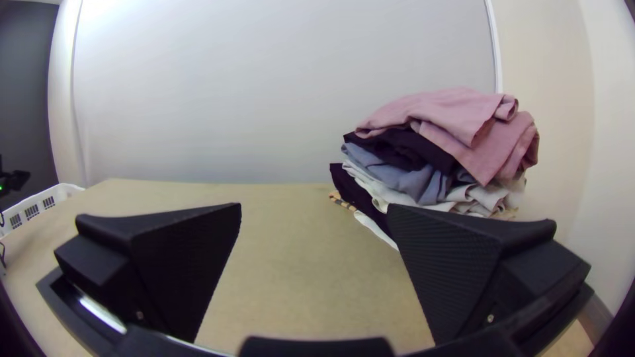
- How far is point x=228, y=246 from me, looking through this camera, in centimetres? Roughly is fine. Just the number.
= 9
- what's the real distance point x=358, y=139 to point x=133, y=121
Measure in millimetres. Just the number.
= 830
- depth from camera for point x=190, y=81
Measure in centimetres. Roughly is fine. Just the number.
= 62
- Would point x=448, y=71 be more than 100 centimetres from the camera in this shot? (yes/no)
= No.
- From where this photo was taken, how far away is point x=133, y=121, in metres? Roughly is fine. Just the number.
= 0.66
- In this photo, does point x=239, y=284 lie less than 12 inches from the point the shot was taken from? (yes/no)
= Yes.
